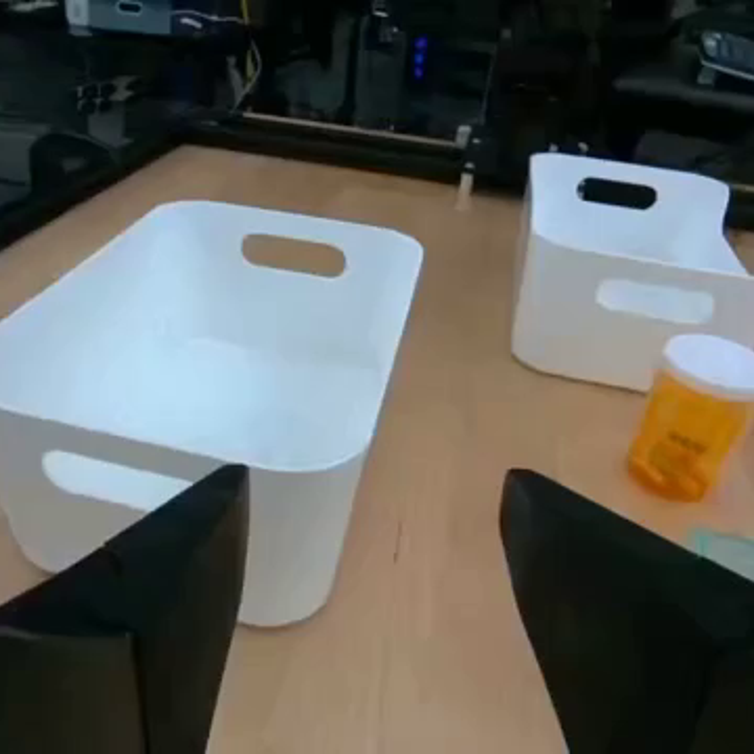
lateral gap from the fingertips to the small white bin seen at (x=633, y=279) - 15.4 cm to the right.
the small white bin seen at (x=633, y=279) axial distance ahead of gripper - 25.3 cm.
